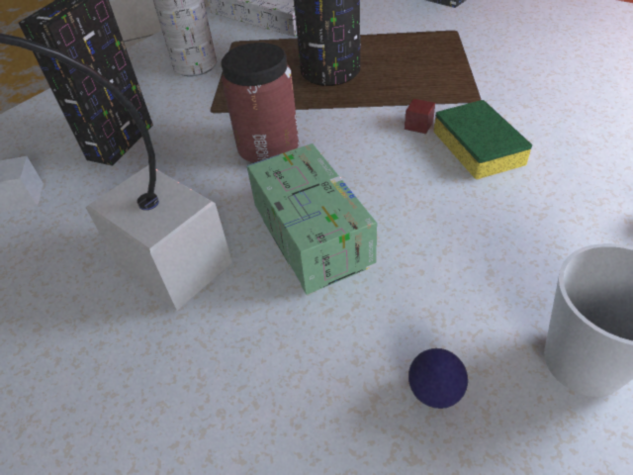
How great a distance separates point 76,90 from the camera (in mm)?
537

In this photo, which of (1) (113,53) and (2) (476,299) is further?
(1) (113,53)

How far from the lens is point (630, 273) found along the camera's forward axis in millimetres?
364

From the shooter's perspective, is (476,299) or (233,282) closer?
(476,299)

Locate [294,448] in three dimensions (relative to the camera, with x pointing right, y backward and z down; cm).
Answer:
(-1.6, -36.5, 15.2)

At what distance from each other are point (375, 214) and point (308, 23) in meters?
0.280

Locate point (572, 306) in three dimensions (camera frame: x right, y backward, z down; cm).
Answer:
(16.4, -32.6, 4.4)

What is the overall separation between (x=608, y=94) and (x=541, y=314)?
0.372 metres

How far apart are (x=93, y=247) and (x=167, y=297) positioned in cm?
12.7

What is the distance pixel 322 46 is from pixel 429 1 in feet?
1.061

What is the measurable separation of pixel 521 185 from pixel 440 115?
123 mm

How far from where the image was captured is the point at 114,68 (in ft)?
1.894

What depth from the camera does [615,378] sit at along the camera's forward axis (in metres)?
0.345

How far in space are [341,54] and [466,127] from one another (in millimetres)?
202

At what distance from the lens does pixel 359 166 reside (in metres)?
0.578

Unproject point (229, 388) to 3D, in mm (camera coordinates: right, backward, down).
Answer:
(-68, -401, 119)

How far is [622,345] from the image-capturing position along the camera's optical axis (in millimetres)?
309

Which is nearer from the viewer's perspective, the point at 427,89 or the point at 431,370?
the point at 431,370

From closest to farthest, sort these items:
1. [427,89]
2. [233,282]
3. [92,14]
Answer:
[233,282] < [92,14] < [427,89]

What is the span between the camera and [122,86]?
1.953 feet

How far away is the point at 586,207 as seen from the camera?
1.674 feet

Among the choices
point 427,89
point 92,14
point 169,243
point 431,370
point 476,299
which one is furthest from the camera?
point 427,89

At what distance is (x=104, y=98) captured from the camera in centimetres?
57.3
